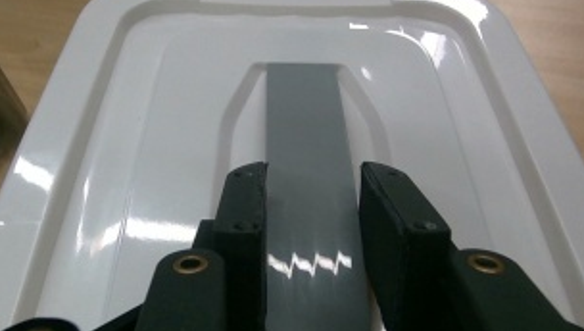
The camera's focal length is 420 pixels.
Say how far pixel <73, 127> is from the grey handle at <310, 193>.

0.075m

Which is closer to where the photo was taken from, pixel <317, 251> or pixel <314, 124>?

pixel <317, 251>

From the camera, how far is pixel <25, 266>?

0.093m

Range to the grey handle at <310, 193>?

0.109m

